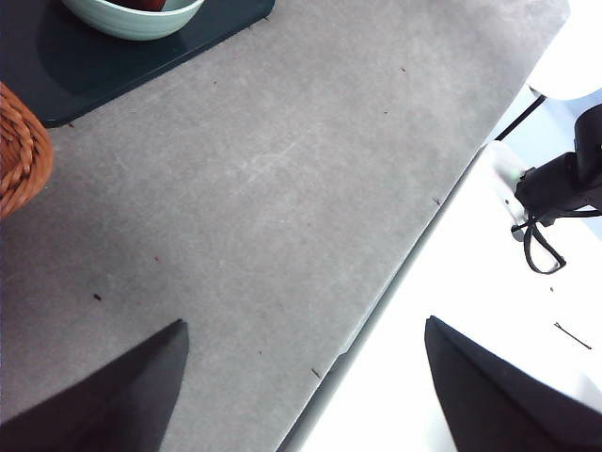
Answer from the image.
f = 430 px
Camera stays still; the dark tray located at <66, 68> moves. Right or left to be horizontally centred? Answer: Right
Relative to the wicker basket located at <25, 146>, is the bowl located at <118, 21> on the left or the right in the image? Answer: Right
The wicker basket located at <25, 146> stays where it is. Does the dark tray located at <66, 68> need to move up or down in the image to get there? Answer: Down
Toward the wicker basket located at <25, 146>, does the bowl located at <118, 21> need to move up or down in the image? Answer: Down
